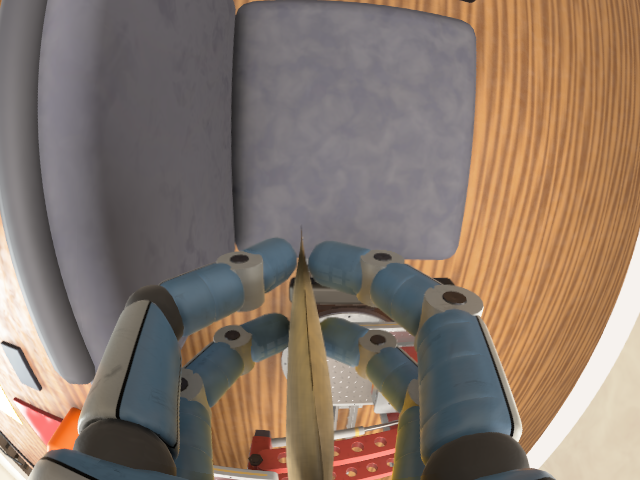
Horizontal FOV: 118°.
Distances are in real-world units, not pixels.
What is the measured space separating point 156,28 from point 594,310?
90.62 inches

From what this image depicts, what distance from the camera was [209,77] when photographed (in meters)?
0.366

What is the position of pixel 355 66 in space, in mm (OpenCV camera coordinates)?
(65, -316, 502)

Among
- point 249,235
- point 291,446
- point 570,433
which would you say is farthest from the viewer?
point 570,433

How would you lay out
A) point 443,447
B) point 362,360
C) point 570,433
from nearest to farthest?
1. point 443,447
2. point 362,360
3. point 570,433

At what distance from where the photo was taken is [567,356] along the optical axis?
58.79 inches

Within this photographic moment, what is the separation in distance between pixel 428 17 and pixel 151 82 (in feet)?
1.722

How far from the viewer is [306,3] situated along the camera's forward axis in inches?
18.13

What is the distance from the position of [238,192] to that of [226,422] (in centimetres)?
157.6

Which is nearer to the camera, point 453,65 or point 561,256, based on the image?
point 453,65

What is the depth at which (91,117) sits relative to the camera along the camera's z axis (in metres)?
0.154

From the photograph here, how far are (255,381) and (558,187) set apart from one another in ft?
5.711

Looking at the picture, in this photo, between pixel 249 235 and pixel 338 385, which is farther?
pixel 338 385

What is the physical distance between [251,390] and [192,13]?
1593mm

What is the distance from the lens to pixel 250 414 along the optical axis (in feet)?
5.010

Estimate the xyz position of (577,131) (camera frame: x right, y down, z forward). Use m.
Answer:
(1.191, -0.502, 1.022)

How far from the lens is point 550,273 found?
49.80 inches

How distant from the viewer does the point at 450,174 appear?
22.57 inches

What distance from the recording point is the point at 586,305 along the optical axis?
1356 millimetres

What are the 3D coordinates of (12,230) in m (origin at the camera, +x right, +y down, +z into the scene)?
(-0.201, -0.006, 0.131)

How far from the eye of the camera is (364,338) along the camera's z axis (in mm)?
122

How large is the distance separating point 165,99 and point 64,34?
0.139 metres
